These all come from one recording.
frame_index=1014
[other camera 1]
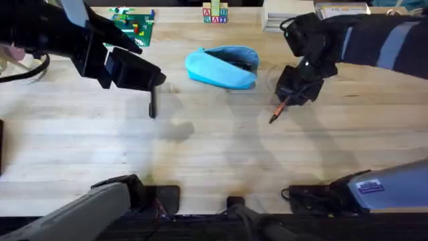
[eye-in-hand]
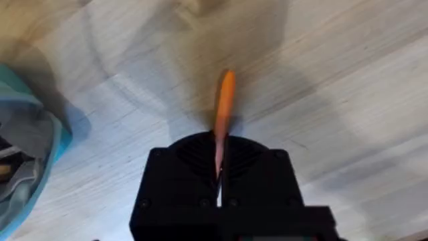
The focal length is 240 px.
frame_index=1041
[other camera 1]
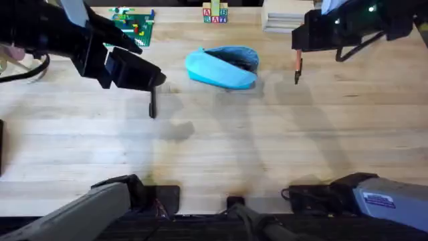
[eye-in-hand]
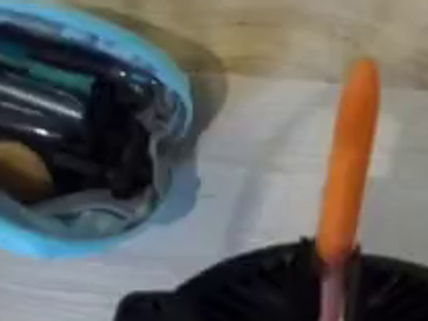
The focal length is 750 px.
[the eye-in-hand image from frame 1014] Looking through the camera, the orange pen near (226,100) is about nineteen centimetres away.
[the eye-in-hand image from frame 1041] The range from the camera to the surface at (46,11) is thirty-one centimetres.
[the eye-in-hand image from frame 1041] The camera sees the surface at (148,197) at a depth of thirty-four centimetres.
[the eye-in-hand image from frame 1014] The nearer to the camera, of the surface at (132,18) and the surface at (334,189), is the surface at (132,18).
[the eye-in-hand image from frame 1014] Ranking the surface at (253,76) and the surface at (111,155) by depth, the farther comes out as the surface at (111,155).
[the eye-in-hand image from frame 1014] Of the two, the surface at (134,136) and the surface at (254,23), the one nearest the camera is the surface at (254,23).
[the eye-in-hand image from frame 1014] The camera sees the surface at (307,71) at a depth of nineteen centimetres.
